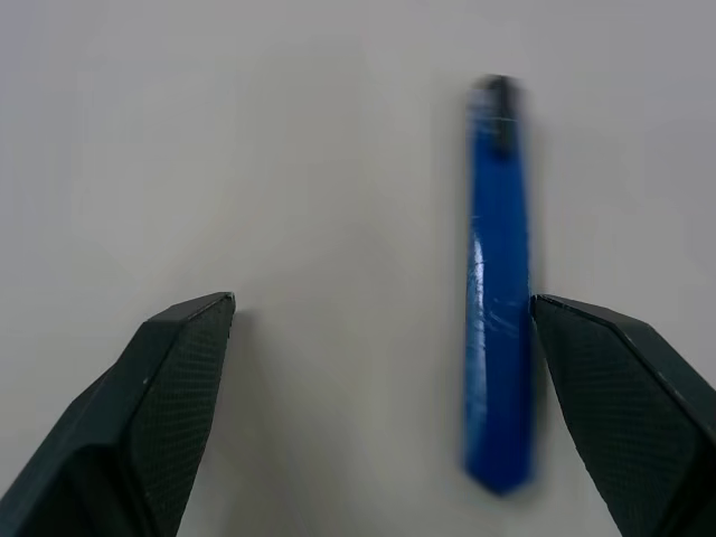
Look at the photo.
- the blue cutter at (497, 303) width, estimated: 14 mm
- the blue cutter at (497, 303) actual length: 100 mm
